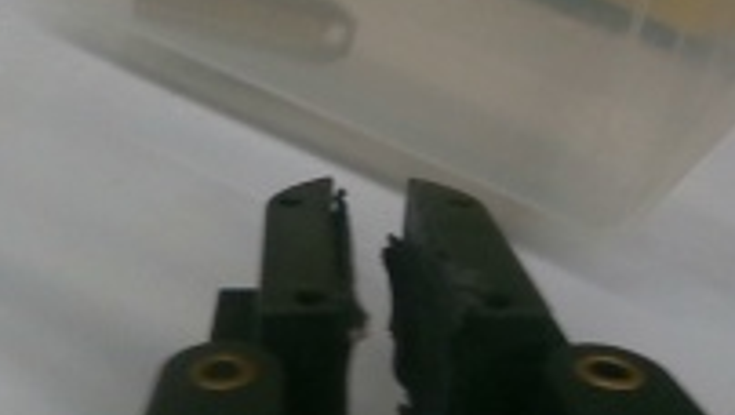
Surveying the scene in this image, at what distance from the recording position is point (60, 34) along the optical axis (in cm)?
16.1

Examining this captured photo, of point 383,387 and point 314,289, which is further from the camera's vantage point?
point 383,387

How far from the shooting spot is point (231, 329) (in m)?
0.085

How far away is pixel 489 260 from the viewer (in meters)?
0.086

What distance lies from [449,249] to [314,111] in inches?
3.19

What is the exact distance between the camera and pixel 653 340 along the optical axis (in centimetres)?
14.8

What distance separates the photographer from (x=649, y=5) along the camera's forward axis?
179 millimetres

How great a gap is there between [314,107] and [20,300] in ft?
0.226

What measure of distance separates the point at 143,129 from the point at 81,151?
0.013 metres

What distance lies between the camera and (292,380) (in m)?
0.075

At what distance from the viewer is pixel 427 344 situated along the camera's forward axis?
0.085 meters

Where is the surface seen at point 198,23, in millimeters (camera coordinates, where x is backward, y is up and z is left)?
(-170, 40, 37)

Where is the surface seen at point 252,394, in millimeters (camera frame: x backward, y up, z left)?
(-67, -16, 10)

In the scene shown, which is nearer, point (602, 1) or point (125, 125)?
point (125, 125)

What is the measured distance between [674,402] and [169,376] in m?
0.043

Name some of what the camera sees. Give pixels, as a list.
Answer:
- clear drawer (467, 5)

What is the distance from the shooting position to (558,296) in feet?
0.490

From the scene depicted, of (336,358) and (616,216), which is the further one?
(616,216)
